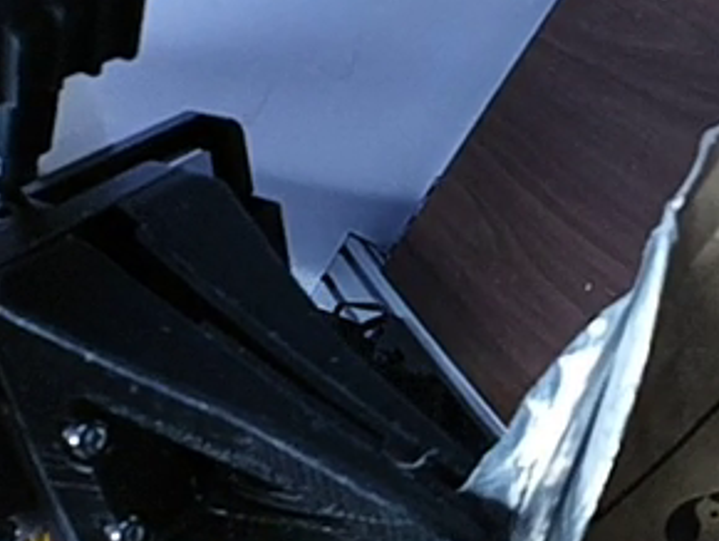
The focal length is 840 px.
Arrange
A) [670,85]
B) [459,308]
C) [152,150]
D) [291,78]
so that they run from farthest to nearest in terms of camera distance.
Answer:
[291,78], [459,308], [670,85], [152,150]

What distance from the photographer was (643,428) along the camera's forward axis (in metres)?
0.098

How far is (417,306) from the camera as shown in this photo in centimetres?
64.1

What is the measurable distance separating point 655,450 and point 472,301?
0.492 metres

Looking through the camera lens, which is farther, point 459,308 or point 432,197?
point 432,197

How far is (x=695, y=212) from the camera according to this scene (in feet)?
0.272

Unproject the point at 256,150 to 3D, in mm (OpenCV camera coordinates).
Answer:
(-83, -94, 666)

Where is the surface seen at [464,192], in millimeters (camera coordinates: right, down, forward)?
(81, -60, 644)

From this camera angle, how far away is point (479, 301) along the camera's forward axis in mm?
585

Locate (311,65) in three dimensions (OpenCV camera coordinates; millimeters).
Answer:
(-40, -159, 647)

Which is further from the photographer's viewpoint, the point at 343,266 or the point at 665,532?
the point at 343,266

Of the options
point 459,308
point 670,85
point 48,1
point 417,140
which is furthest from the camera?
point 417,140

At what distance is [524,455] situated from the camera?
10.1 cm

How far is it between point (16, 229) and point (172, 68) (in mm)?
515

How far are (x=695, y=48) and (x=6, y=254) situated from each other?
48.6 cm

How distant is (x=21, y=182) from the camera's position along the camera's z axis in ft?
0.449

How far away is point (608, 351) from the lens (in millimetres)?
89

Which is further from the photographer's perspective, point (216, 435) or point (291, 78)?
point (291, 78)

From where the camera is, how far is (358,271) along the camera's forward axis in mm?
715

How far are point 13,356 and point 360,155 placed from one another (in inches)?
23.14

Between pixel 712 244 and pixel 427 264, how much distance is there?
567 mm

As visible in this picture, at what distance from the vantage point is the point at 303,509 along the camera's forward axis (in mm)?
129

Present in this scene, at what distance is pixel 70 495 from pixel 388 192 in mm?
597
